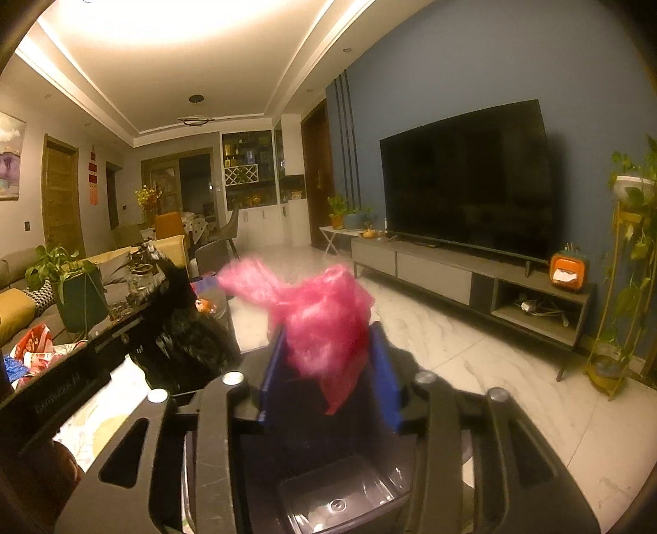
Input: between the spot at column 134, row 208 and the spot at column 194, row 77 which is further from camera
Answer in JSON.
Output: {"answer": "spot at column 134, row 208"}
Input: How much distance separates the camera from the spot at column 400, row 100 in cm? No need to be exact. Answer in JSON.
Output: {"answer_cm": 167}
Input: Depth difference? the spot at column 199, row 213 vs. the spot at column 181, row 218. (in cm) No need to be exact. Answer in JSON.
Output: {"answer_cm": 145}
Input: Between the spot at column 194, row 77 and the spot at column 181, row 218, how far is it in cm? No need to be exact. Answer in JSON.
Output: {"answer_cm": 188}
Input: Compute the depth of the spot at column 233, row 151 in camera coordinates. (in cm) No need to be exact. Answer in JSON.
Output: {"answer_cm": 416}
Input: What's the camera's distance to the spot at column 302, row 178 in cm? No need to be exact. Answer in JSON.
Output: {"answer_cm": 424}
